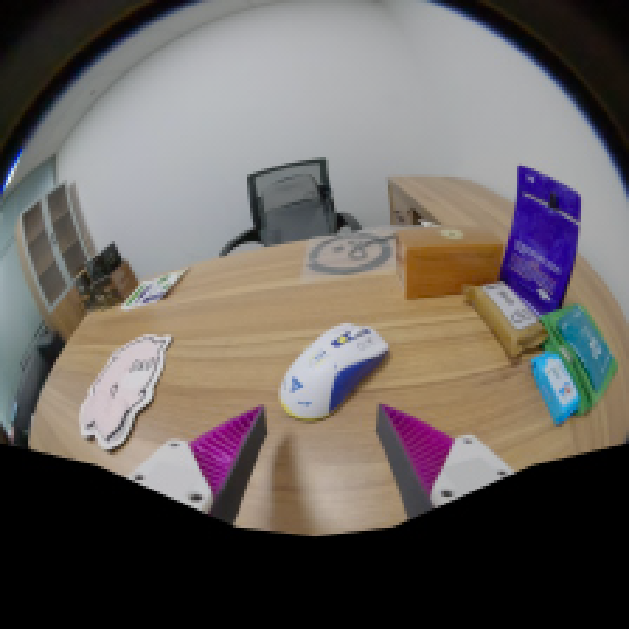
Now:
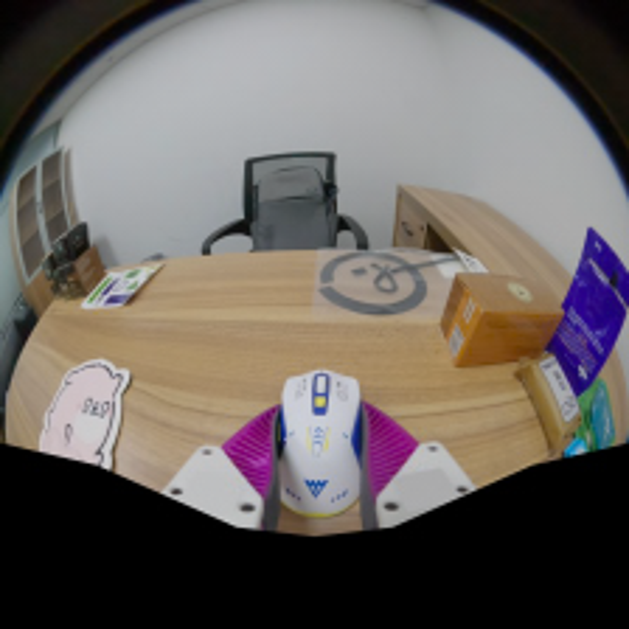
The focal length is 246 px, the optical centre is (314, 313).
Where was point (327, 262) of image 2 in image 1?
[315, 246]
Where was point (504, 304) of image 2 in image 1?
[429, 242]
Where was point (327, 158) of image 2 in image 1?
[319, 164]
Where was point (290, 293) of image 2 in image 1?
[286, 270]
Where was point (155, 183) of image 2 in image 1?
[167, 207]
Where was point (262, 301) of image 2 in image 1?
[266, 278]
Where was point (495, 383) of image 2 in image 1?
[444, 308]
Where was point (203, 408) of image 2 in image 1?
[225, 344]
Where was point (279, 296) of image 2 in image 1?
[278, 273]
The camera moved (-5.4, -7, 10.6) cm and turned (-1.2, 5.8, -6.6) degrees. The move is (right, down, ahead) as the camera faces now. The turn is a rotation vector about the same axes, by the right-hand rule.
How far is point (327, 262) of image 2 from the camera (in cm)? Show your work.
Same point in image 1: (315, 246)
Lens distortion: small
Without the rotation = (315, 246) rotated by (1.2, -5.8, 6.6) degrees = (298, 239)
Disparity in x = 298 - 327 = -29 px
Pixels from centre = 298 - 314 = -16 px
Depth = (focal length × move right - pixels from centre × move ahead) / disparity = (246 × (-5.4) - (-16) × 10.6) / (-29) = (-1328.4 - (-169.6)) / (-29) = -1158.8 / (-29) = 40.0 cm
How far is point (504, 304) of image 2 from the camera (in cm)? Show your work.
Same point in image 1: (429, 242)
Lens distortion: too large to triangulate
Depth ≈ 18.0 cm
